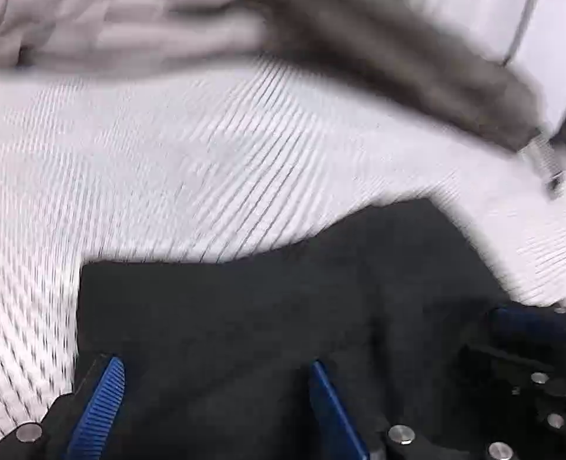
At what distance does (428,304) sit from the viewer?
0.556ft

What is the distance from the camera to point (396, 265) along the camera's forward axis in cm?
18.4

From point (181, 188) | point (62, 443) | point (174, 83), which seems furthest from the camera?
point (174, 83)

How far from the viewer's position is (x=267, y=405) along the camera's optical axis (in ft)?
0.377

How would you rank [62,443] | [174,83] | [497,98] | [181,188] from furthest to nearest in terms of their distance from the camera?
[497,98] → [174,83] → [181,188] → [62,443]

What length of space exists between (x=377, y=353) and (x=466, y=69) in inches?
21.56

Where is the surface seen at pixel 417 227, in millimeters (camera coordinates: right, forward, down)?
(85, 218, -4)

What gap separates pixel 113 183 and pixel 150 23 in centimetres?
31.1

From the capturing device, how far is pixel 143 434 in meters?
0.099

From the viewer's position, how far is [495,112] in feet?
1.794

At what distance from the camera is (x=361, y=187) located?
12.95 inches

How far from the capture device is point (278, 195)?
28.5 cm

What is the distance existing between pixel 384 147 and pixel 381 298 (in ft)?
0.967

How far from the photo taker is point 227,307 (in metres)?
0.141

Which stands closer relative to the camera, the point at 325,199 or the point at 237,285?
the point at 237,285

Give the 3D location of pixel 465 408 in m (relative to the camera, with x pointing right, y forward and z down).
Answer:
(0.084, 0.131, 0.073)

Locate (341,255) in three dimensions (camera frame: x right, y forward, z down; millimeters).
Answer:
(29, 179, 12)

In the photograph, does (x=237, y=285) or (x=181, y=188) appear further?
(x=181, y=188)

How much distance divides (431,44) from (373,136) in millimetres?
221

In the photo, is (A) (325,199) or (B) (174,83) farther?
(B) (174,83)

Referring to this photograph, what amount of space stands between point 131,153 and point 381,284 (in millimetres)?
223

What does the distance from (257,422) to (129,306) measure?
0.220 feet

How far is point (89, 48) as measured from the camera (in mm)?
385
